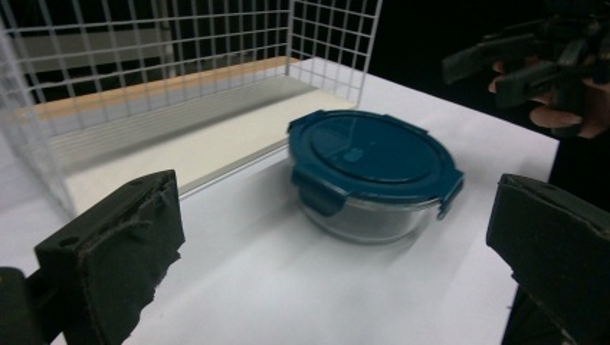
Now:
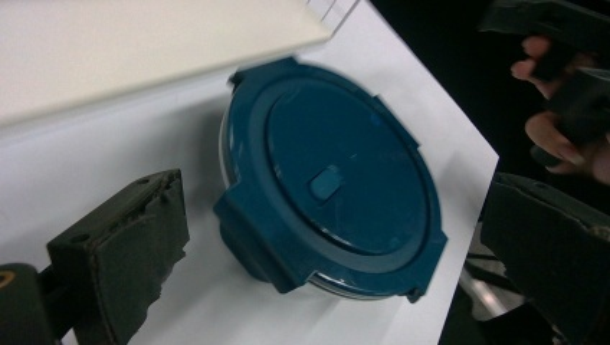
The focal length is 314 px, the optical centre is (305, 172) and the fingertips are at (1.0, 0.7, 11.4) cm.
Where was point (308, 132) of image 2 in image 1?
[337, 138]
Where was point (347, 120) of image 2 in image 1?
[364, 128]
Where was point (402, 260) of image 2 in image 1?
[422, 185]
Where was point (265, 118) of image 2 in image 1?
[309, 137]
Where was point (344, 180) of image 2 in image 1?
[366, 153]
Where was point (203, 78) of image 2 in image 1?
[277, 149]
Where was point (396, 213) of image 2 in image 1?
[412, 164]
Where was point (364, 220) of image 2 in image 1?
[386, 169]
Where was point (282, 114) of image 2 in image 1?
[319, 133]
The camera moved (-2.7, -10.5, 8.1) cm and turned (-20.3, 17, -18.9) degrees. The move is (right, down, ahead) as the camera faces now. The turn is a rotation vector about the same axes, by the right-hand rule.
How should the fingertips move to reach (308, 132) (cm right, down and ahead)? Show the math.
In image 1: (337, 138)
Lens distortion: small
With the camera's turn undone = (337, 138) rotated by (20.3, -17, 18.9) degrees = (273, 14)
Disparity in y = 14 - 132 = -118 px
Pixels from centre = 14 - 172 = -158 px
Depth = (focal length * move down - pixels from centre * move ahead) / disparity = (314 * (-10.5) - (-158) * 8.1) / (-118) = (-3297 - (-1279.8)) / (-118) = -2017.2 / (-118) = 17.1 cm
Right of the camera = (x - centre x) * depth / focal length = (308 - 305) * 17.1 / 314 = 0.2 cm
Down from the camera = (y - centre y) * depth / focal length = (132 - 172) * 17.1 / 314 = -2.2 cm
Offset = (right, down, depth) - fingertips = (0.2, -2.2, 17.1) - (1.0, 0.7, 11.4) = (-0.8, -2.9, 5.7) cm
Between the fingers? no
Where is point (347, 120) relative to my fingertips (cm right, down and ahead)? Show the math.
In image 1: (364, 128)
Lens distortion: small
With the camera's turn undone = (364, 128) rotated by (20.3, -17, 18.9) degrees = (304, 15)
Disparity in y = 15 - 120 = -105 px
Pixels from centre = 15 - 172 = -157 px
Depth = (focal length * move down - pixels from centre * move ahead) / disparity = (314 * (-10.5) - (-157) * 8.1) / (-105) = (-3297 - (-1271.7)) / (-105) = -2025.3 / (-105) = 19.3 cm
Right of the camera = (x - centre x) * depth / focal length = (347 - 305) * 19.3 / 314 = 2.6 cm
Down from the camera = (y - centre y) * depth / focal length = (120 - 172) * 19.3 / 314 = -3.2 cm
Offset = (right, down, depth) - fingertips = (2.6, -3.2, 19.3) - (1.0, 0.7, 11.4) = (1.6, -3.9, 7.9) cm
Between the fingers? no
